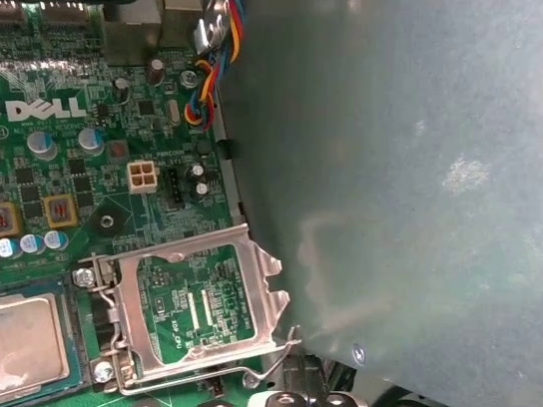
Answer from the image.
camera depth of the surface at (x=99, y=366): 14.4 centimeters
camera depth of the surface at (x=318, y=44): 10.6 centimeters
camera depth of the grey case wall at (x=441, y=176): 7.4 centimeters
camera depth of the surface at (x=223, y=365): 15.7 centimeters
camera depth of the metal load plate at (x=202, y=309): 16.3 centimeters
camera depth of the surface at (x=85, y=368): 14.1 centimeters
